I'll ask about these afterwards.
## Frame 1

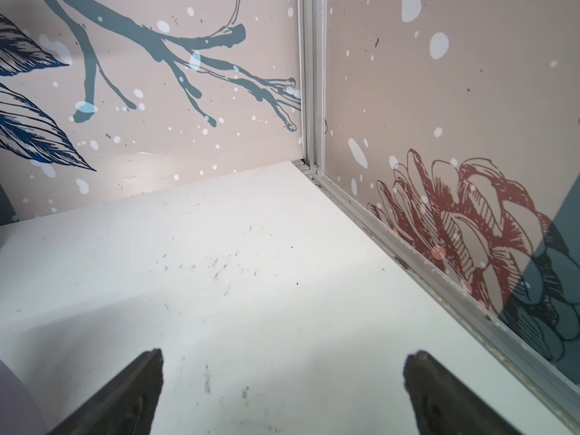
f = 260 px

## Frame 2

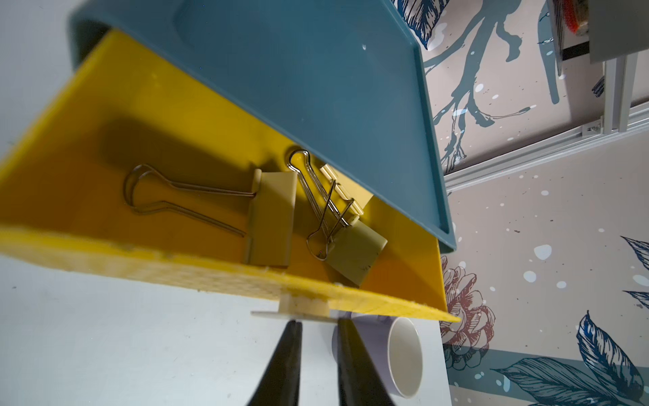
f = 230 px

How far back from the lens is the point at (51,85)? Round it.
~8 in
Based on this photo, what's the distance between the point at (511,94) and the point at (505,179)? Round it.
~9 in
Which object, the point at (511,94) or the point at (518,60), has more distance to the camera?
The point at (511,94)
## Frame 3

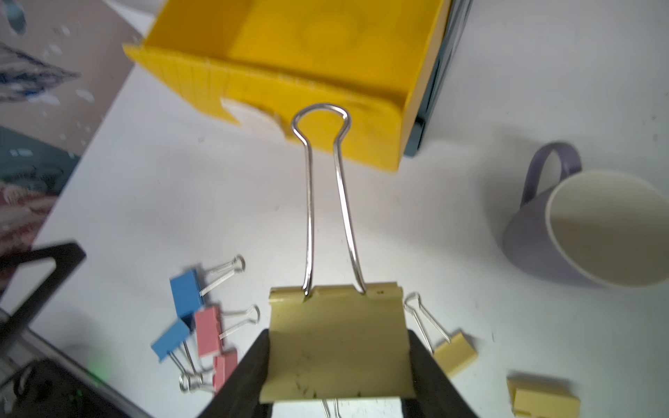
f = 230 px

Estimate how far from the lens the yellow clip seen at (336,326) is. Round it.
~3 in
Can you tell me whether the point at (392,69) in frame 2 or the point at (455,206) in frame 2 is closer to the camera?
The point at (392,69) in frame 2
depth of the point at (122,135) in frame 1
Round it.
~19 in
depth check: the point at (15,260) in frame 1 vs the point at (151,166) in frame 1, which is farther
The point at (151,166) in frame 1
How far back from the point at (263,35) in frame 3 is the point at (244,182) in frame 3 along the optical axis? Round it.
~6 in
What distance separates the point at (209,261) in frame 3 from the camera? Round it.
~13 in
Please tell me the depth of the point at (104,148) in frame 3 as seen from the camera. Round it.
~17 in
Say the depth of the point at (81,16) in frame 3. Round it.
~18 in
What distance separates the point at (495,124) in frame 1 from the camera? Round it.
~10 in
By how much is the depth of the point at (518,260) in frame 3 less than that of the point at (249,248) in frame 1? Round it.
3 in
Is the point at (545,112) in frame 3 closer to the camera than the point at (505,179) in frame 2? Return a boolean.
True
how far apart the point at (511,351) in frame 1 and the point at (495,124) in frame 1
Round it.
~8 in
